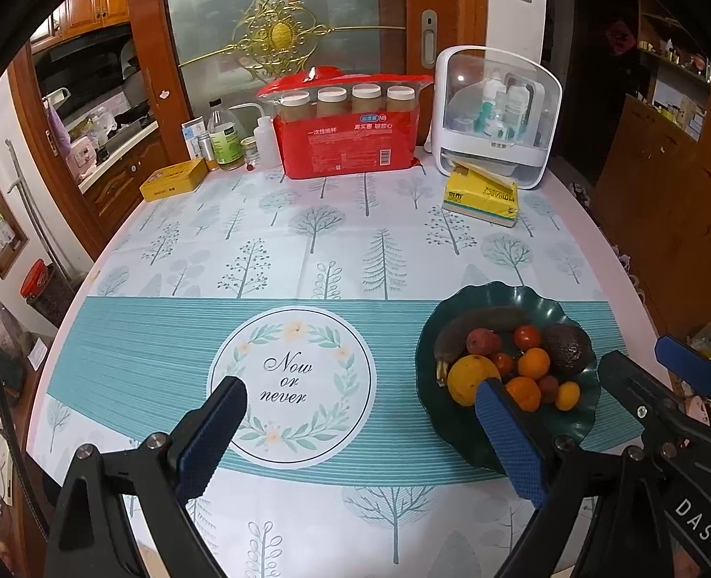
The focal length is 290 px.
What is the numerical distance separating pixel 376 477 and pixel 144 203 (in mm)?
827

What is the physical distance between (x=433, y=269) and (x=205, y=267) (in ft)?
1.178

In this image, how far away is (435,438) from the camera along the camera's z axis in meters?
0.263

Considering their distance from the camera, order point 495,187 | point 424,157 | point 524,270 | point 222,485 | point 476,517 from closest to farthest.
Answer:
1. point 476,517
2. point 222,485
3. point 524,270
4. point 495,187
5. point 424,157

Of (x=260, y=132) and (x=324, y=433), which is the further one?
(x=260, y=132)

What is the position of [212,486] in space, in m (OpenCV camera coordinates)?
(-0.152, 0.208, 0.231)

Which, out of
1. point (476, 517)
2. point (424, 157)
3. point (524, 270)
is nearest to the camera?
point (476, 517)

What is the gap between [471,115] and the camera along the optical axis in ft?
1.533

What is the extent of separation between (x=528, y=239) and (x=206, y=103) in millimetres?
850

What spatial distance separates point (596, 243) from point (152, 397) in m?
0.802

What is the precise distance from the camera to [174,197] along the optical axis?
616mm

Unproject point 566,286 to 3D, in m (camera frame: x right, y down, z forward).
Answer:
(0.332, -0.007, 0.375)

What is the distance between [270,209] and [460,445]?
49.2 cm

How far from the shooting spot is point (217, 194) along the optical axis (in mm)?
588

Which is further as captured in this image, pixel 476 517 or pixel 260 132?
pixel 260 132

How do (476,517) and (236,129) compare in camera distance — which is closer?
(476,517)

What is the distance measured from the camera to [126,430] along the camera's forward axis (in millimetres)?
261

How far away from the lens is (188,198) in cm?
59.9

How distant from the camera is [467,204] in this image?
1.538 ft

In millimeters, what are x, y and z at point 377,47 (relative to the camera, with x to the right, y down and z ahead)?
(53, -597, 540)

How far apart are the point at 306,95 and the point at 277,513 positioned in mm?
619

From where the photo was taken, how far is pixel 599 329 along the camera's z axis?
1.052 feet

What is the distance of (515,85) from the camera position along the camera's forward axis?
43.3cm
